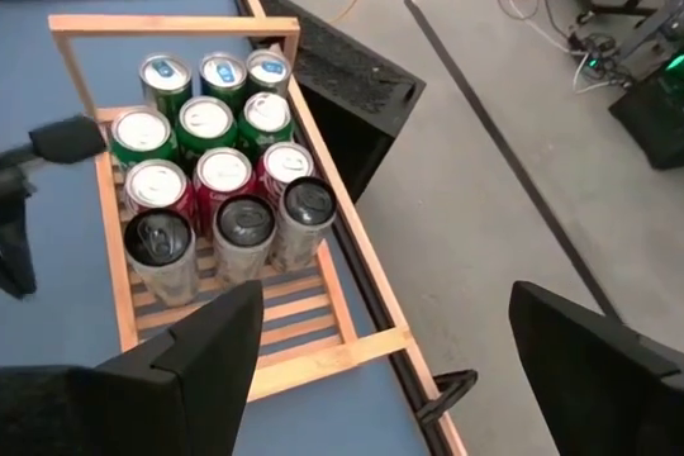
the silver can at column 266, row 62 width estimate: 1.9 inches
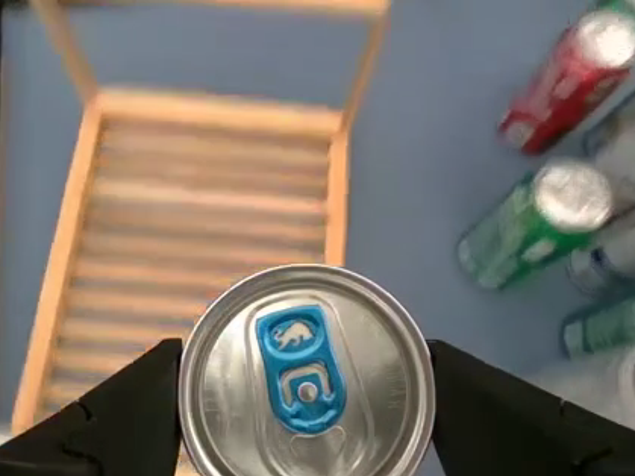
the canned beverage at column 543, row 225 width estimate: 2.2 inches
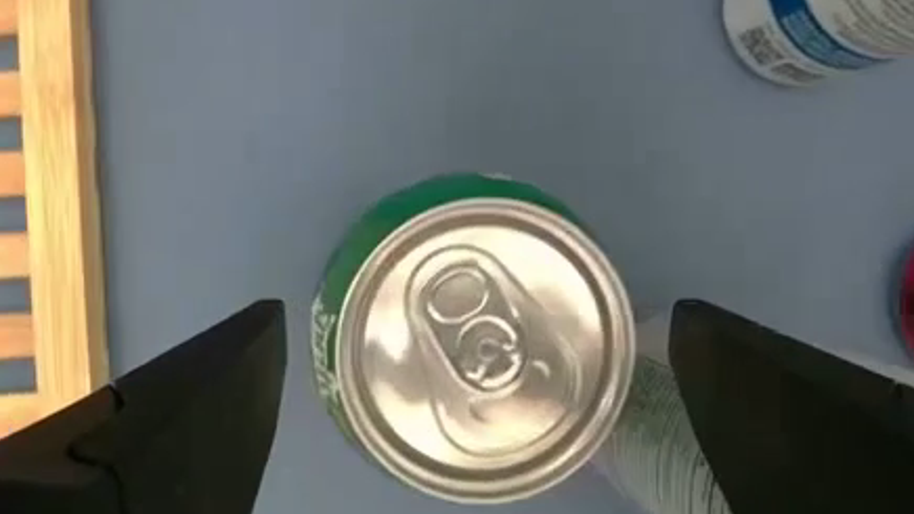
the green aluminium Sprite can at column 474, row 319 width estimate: 2.2 inches
